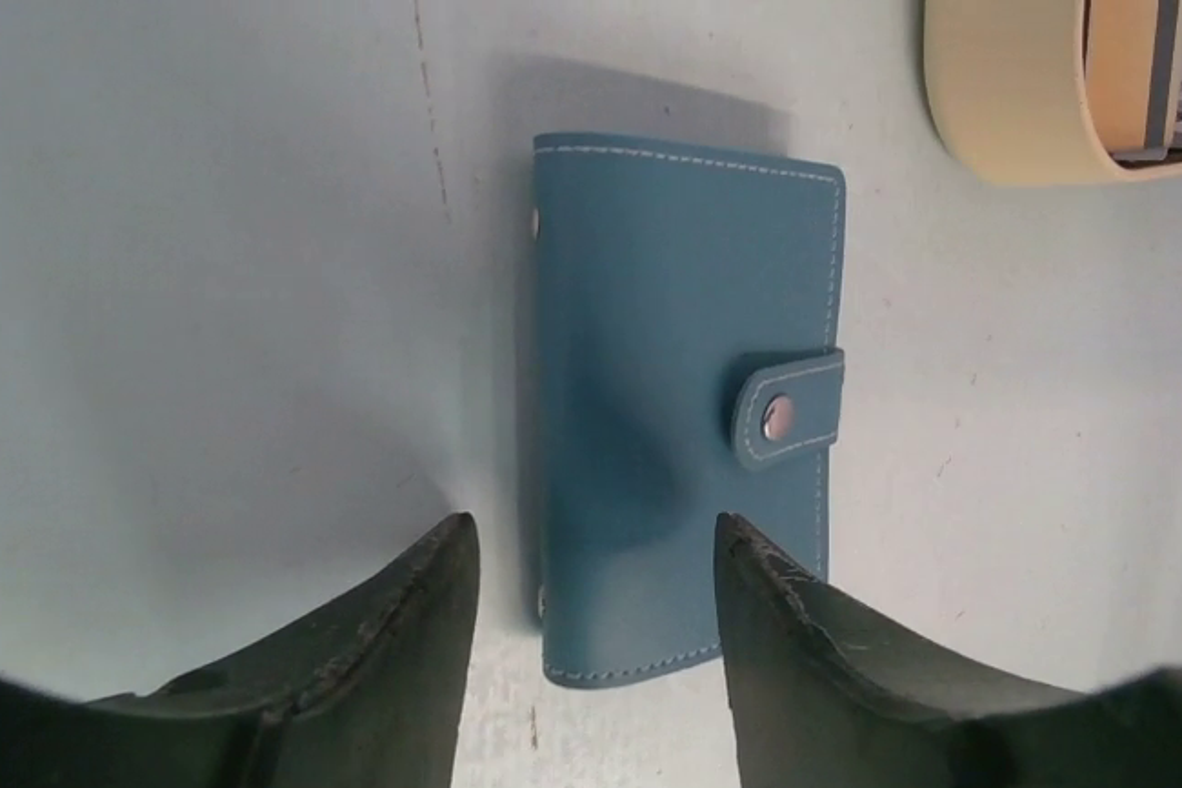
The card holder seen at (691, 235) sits 0.147 m from the camera.
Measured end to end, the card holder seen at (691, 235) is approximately 0.104 m.
